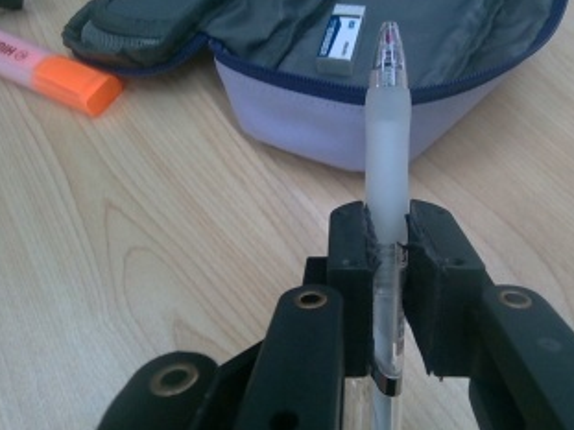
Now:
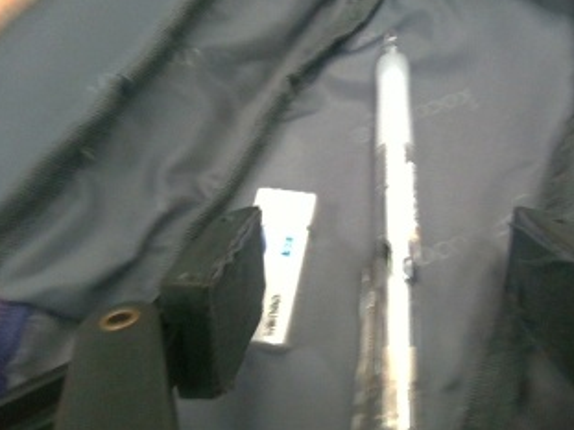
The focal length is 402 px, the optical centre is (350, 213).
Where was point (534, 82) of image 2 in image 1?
out of view
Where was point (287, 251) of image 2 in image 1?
[351, 26]
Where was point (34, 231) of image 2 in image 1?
[224, 11]
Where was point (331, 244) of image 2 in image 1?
[372, 32]
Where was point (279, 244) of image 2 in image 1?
[347, 23]
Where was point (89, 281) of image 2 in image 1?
[247, 41]
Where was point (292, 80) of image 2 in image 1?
out of view
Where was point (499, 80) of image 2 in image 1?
out of view
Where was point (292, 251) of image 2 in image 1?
[353, 27]
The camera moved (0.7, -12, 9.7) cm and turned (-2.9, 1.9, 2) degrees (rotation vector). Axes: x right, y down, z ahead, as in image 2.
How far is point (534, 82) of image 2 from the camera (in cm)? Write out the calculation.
In image 1: out of view, so can't triangulate
Estimated depth ≈ 12.7 cm
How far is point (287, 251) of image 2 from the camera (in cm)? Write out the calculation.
In image 1: (351, 26)
Lens distortion: small
Corrected for the turn = (351, 26) rotated by (2.9, -1.9, -2) degrees = (330, 1)
Disparity in y = 1 - 251 = -250 px
Pixels from centre = 1 - 213 = -212 px
Depth = (focal length · move down - pixels from centre · move ahead) / disparity = (402 · (-12) - (-212) · 9.7) / (-250) = (-4824 - (-2056.4)) / (-250) = -2767.6 / (-250) = 11.1 cm
